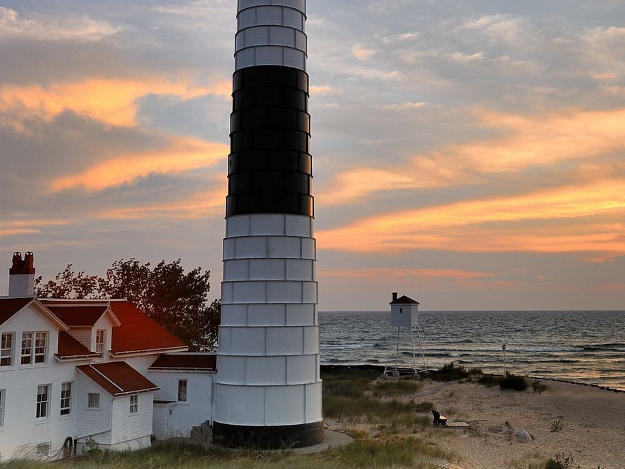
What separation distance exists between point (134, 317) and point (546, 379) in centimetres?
4108

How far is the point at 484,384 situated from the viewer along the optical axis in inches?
2199

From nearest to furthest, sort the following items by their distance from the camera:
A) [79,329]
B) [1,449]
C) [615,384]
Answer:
[1,449] < [79,329] < [615,384]

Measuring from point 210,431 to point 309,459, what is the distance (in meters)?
7.08

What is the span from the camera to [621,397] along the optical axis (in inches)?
2006

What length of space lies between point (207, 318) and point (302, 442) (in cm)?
2030

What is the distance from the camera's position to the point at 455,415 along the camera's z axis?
133 feet

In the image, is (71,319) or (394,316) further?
(394,316)

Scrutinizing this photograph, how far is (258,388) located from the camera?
26.9 metres

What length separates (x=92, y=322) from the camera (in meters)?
28.7

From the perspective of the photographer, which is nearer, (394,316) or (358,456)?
(358,456)

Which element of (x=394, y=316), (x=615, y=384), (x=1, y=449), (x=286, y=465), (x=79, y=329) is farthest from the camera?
(x=615, y=384)

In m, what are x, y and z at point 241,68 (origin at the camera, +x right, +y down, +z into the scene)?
(-2.70, -6.29, 27.71)

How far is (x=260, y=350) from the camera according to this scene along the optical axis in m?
26.9

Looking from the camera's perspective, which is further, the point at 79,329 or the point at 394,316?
the point at 394,316

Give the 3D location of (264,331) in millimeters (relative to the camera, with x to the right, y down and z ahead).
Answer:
(-1695, 3456, 26848)

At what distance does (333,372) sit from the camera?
6775 cm

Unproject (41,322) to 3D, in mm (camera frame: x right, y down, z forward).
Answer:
(-9315, 2981, 25887)

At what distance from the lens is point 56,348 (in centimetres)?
2644

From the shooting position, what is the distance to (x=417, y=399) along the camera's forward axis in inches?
1909

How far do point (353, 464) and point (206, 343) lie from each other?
25537 millimetres

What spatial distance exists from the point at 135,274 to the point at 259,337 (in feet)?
70.8

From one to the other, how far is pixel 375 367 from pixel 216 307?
96.0 ft
